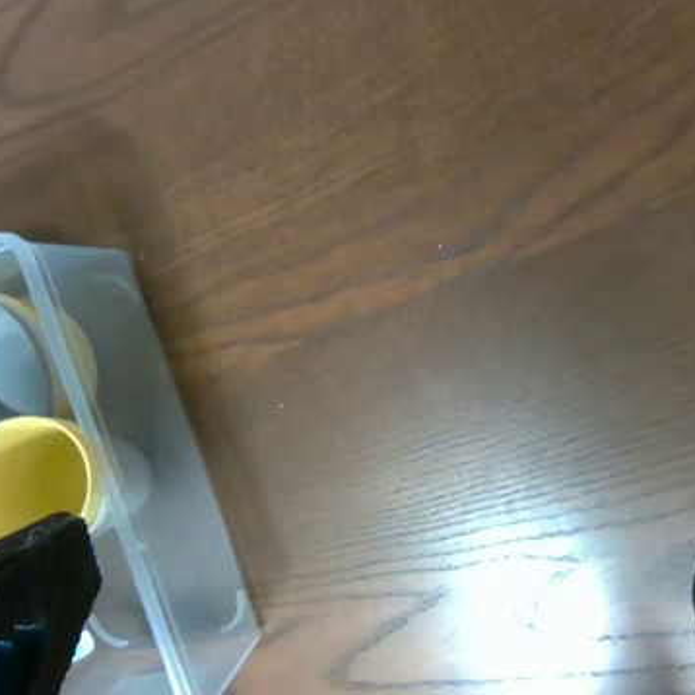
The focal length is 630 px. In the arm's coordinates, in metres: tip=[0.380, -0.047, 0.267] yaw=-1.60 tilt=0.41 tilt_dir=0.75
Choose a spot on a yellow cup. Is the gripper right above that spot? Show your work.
Yellow cup: pixel (24, 478)
Going straight down, the gripper lands at: (533, 340)
Gap right in the picture: about -0.279 m
Gap up in the picture: about -0.081 m
Picture right, in the arm's axes = (cos(yaw), sin(yaw)) = (cos(-1.60), sin(-1.60)) = (-0.029, -1.000)
Picture up, in the arm's axes = (-sin(yaw), cos(yaw)) = (1.000, -0.029)
Move = gap right * picture right + gap up * picture up = -0.279 * (-0.029, -1.000) + (-0.081) * (1.000, -0.029) = (-0.073, 0.281) m
Goal = tip + move = (0.380, -0.047) + (-0.073, 0.281) = (0.307, 0.234) m
Distance to move = sqrt((-0.073)^2 + 0.281^2) = 0.290 m
Lined up (within 0.02 m)? 0.290 >= 0.02, so no
